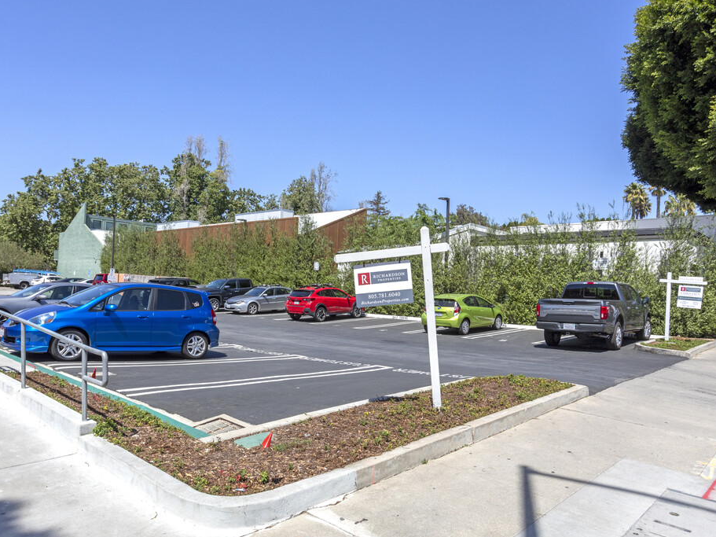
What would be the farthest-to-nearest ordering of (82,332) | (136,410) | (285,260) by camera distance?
(285,260) > (82,332) > (136,410)

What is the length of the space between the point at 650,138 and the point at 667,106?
24.2 feet

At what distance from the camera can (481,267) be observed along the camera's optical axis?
87.0 feet

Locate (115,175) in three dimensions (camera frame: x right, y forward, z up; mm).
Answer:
(-32658, 72029, 12469)

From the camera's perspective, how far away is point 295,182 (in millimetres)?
73600

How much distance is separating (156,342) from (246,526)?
26.0 feet

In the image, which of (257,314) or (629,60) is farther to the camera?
(257,314)

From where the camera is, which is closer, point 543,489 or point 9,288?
point 543,489

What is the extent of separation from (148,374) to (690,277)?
16.4m

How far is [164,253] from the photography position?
4694cm

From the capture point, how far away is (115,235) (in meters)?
53.6

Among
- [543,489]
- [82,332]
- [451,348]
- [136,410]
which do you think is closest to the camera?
[543,489]

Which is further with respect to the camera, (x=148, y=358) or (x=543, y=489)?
(x=148, y=358)

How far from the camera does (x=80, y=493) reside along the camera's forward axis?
14.5 feet

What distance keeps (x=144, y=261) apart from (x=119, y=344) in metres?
41.6

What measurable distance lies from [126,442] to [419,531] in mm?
2923

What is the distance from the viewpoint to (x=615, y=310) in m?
16.2

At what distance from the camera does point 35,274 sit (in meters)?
51.0

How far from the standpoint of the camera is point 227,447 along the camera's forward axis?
523cm

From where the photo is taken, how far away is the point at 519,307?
24792 mm

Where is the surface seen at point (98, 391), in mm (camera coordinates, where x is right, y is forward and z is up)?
(-3556, 7321, -1681)

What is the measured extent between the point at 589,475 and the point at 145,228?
56.3 metres

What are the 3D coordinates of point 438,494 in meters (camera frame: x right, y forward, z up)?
(0.71, 4.77, -2.00)
